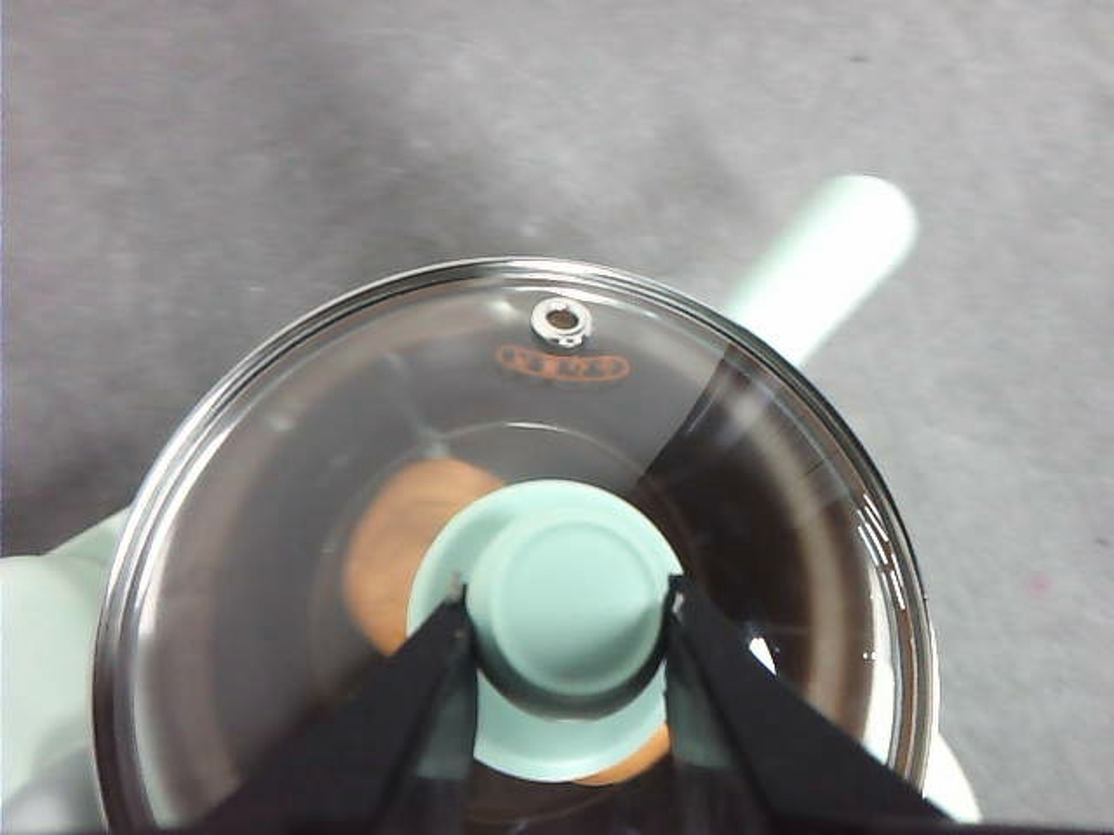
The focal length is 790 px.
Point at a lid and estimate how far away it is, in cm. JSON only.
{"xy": [524, 385], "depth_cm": 18.3}
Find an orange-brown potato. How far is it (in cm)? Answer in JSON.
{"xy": [404, 545], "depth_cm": 18.1}
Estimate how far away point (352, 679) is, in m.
0.179
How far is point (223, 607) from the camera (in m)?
0.164
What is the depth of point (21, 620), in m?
0.210
